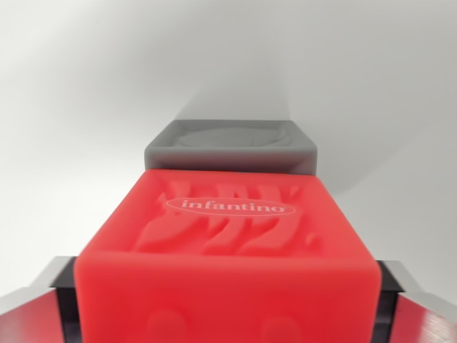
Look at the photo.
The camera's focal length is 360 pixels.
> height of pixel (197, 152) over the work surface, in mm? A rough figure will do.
52 millimetres
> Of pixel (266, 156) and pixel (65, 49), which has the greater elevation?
pixel (266, 156)
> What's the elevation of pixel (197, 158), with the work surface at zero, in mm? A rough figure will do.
52 millimetres
